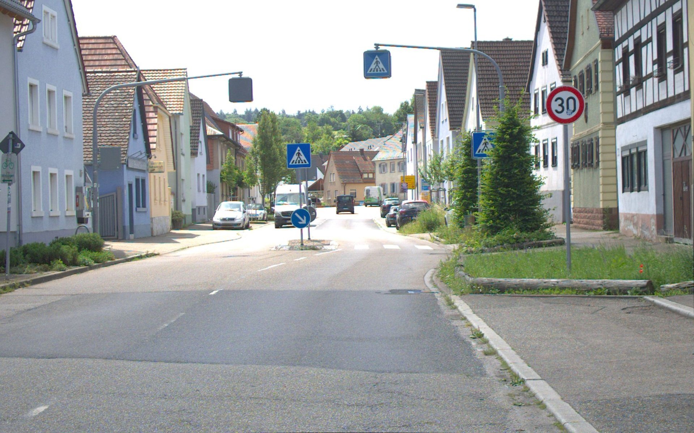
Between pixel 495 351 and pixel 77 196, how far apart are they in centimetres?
2905

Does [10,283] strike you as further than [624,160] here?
No

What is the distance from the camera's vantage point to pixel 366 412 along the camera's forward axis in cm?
883

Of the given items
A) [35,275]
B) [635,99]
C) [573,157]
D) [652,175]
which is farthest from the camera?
[573,157]

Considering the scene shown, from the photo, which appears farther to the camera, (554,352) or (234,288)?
(234,288)

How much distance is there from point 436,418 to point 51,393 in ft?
10.0

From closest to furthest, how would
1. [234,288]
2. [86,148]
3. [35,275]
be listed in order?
1. [234,288]
2. [35,275]
3. [86,148]

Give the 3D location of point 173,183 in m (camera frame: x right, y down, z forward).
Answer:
(-8.32, -1.40, 60.14)

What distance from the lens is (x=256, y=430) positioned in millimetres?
8093

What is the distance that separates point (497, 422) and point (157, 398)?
8.64 feet

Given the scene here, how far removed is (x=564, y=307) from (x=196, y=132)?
61.3m

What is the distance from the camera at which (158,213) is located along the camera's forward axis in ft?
174

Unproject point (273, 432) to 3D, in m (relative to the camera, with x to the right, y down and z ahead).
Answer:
(-0.46, 1.43, 8.05)

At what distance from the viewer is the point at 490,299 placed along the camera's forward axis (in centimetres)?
1841

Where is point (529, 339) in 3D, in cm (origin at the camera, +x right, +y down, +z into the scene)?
(196, 134, 1310)

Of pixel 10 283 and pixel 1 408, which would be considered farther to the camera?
pixel 10 283

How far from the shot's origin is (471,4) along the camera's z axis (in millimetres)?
44041

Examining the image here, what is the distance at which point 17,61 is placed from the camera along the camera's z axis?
33.0 meters

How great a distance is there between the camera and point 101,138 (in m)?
48.8

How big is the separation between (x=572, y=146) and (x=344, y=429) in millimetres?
46553

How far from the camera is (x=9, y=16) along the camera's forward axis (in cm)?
3240

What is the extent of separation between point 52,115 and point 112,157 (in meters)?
5.39

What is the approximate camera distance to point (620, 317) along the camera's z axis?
48.6 ft
